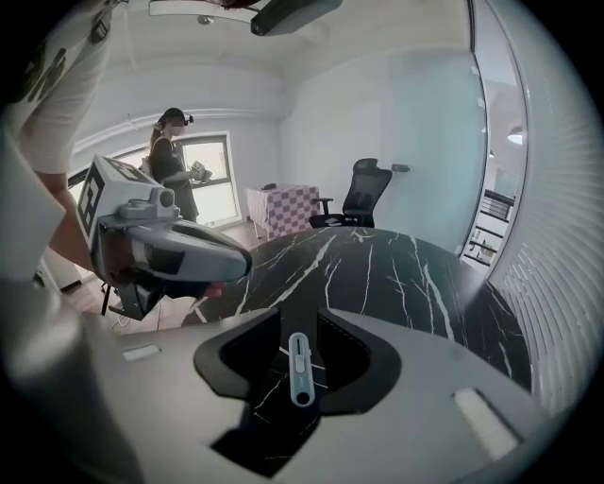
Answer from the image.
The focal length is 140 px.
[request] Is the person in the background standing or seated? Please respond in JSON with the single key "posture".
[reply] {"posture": "standing"}
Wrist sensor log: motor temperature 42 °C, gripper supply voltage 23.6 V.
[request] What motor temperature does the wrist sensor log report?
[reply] 42 °C
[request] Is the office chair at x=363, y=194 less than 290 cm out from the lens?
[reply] yes
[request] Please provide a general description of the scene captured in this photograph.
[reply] The photograph shows a bright room with white walls, viewed through a wide-angle lens above a dark, marble-patterned surface. A small, elongated light-blue and grey object lies between the dark jaws in the foreground, while another handheld device is visible on the left. In the background, a person wearing a dark cap stands near a window, and there is a black office chair beside a table covered with a checked cloth.
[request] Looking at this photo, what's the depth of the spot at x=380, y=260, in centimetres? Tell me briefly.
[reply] 37 cm.
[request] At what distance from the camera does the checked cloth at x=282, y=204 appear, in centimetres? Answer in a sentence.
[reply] The camera is 147 cm from the checked cloth at x=282, y=204.
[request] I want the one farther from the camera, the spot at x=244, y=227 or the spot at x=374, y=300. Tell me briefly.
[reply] The spot at x=244, y=227, by depth.
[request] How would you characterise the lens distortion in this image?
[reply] The image exhibits strong fisheye distortion, with curved lines and dark, rounded corners.
